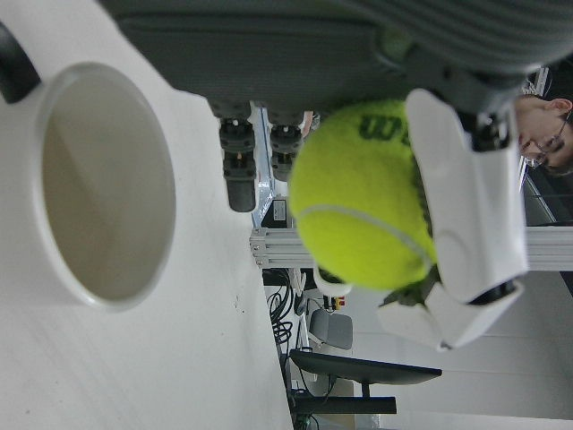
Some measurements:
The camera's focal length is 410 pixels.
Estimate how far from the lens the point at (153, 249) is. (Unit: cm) 20.0 cm.
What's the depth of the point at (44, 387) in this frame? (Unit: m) 0.239 m.
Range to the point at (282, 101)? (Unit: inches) 3.9 in.
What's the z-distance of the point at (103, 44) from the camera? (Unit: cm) 29.7 cm.
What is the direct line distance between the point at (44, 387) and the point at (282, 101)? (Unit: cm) 23.6 cm.
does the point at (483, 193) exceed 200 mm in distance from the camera No.
